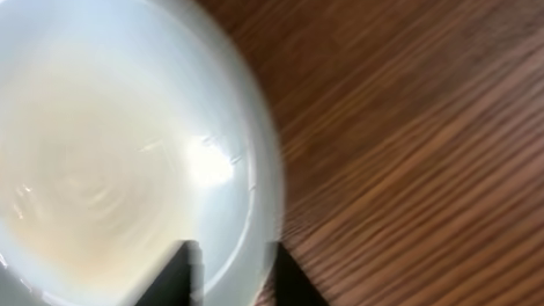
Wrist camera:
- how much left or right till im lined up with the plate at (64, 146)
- The TCP must translate sideways to align with the plate at (64, 146), by 79 millimetres to the left.
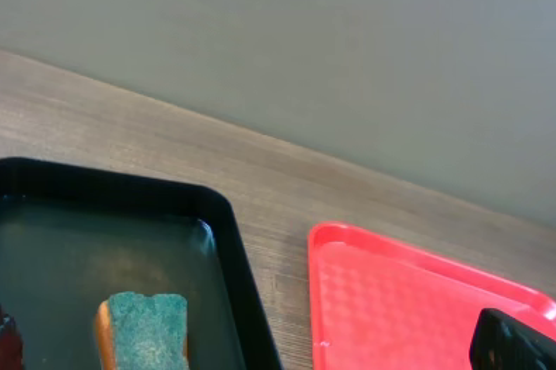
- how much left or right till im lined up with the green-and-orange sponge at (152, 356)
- The TCP must translate sideways to align with the green-and-orange sponge at (152, 356), by 51 millimetres to the left.
